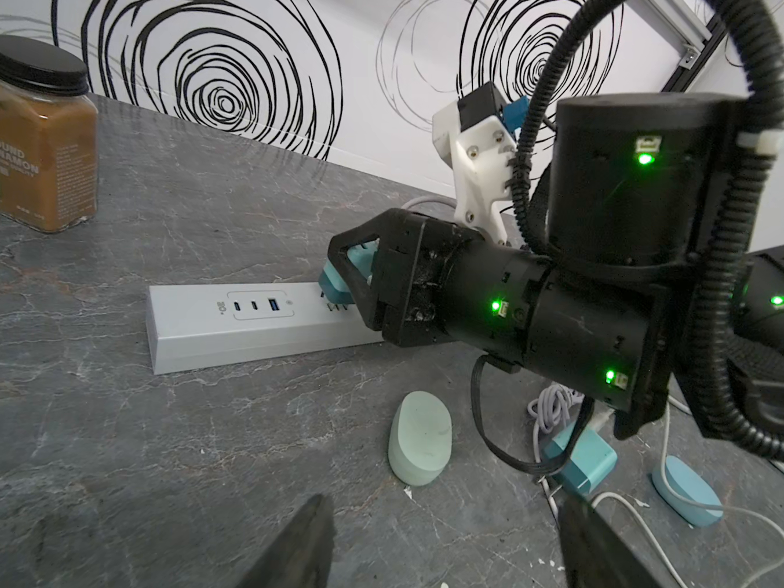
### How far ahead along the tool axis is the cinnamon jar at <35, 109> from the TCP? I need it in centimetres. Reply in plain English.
In the gripper's forward direction, the gap from the tips to the cinnamon jar at <35, 109> measures 18.5 centimetres.

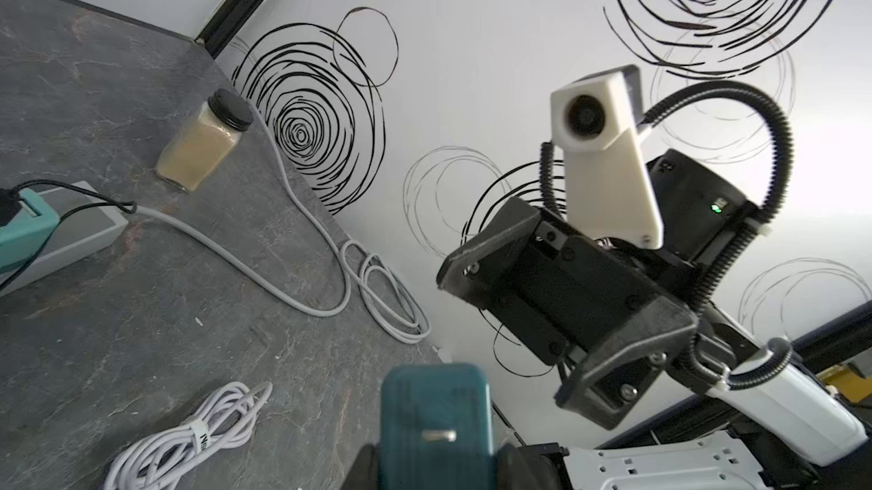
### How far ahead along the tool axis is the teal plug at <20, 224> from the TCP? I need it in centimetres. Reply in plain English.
In the gripper's forward direction, the gap from the tips to the teal plug at <20, 224> measures 12.0 centimetres.

